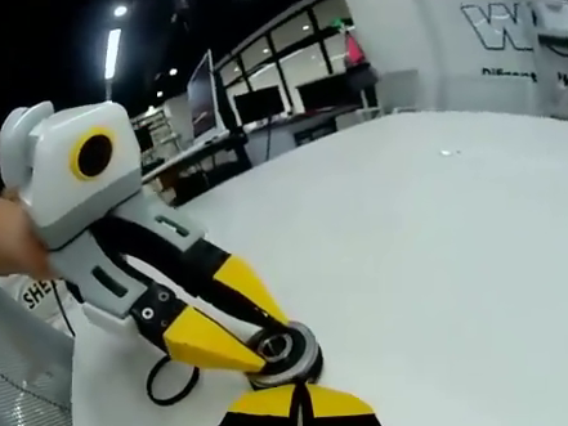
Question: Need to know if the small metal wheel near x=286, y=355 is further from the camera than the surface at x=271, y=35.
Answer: no

